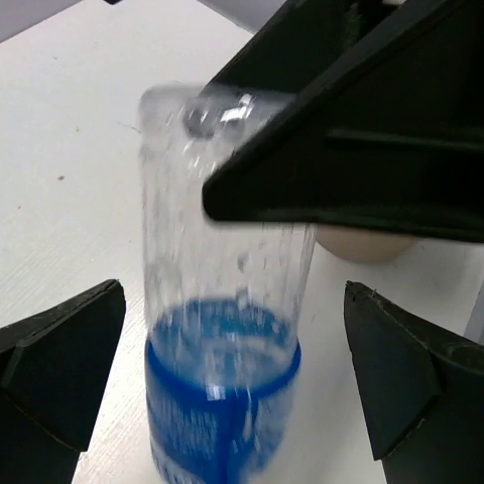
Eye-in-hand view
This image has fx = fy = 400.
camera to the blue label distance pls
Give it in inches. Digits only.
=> 5.8
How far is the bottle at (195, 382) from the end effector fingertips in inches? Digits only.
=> 1.4
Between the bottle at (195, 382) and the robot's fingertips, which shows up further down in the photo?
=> the bottle at (195, 382)
